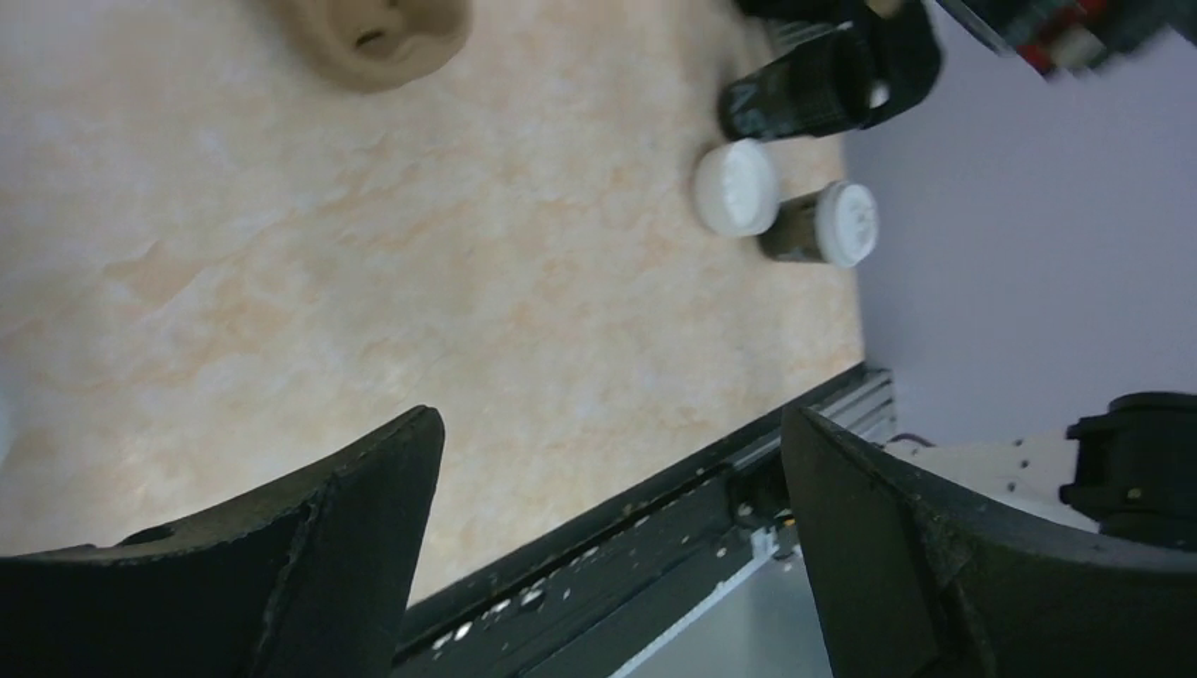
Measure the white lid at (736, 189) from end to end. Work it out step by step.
Actual size ≈ 9.0 cm
Edge pixels: (736, 141), (736, 236)
Apparent size = 236 - 141 = 95 px
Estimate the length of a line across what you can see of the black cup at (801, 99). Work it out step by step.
Actual size ≈ 8.1 cm
Edge pixels: (778, 59), (822, 135)
Apparent size = √((822 - 778)² + (135 - 59)²) = 88 px
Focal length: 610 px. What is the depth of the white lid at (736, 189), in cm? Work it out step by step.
Distance from the camera = focal length × actual size / apparent size = 610 × 9.0 / 95 = 57.8 cm
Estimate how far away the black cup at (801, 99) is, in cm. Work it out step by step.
Distance from the camera = focal length × actual size / apparent size = 610 × 8.1 / 88 = 56.1 cm
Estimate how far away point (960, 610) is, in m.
0.072
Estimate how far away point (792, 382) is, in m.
0.736
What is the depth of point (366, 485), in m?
0.102
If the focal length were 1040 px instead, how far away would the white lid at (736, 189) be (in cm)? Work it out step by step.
Distance from the camera = focal length × actual size / apparent size = 1040 × 9.0 / 95 = 98.5 cm
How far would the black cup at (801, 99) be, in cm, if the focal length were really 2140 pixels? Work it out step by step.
Distance from the camera = focal length × actual size / apparent size = 2140 × 8.1 / 88 = 197.0 cm
